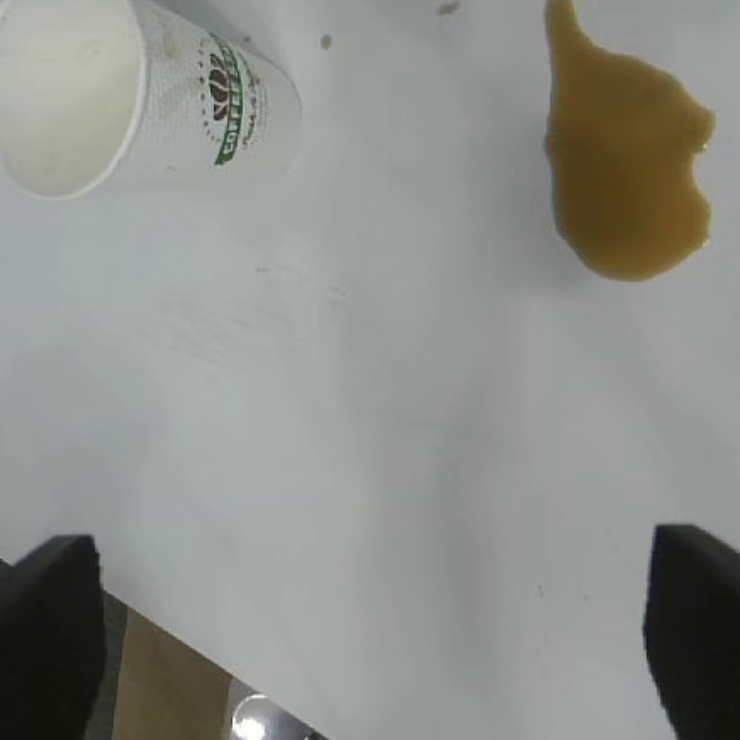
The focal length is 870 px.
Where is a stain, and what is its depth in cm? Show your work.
Pixel: (627, 136)
Opposite edges: (547, 135), (710, 135)
Span in the image = 710 − 547 = 163 px
Real span ≈ 5.9 cm
Depth = focal length × real span / span in the image = 870 × 5.9 / 163 = 31.5 cm
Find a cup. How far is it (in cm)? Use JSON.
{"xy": [106, 92], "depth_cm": 33.6}
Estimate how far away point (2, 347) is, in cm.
50.3
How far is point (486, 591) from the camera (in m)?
0.37
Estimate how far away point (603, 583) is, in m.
0.34
